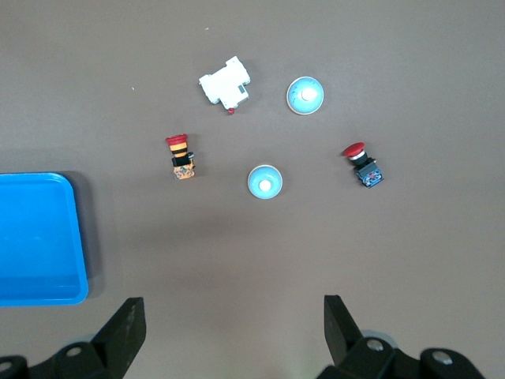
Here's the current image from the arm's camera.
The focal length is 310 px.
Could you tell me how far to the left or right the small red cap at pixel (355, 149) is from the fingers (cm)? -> Something like 19.1 centimeters right.
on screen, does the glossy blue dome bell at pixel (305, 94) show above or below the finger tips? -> In the shot, the glossy blue dome bell at pixel (305, 94) is above the finger tips.
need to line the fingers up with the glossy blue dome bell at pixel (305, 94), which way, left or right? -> Confirmed: right.
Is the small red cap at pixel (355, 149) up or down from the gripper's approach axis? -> It's up in the gripper's frame.
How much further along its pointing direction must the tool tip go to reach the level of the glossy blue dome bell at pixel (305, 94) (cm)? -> Roughly 36.0 centimeters ahead of the tips.
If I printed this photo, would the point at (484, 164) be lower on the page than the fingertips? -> No.
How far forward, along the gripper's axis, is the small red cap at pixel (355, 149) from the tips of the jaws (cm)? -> That'd be 38.0 centimeters.
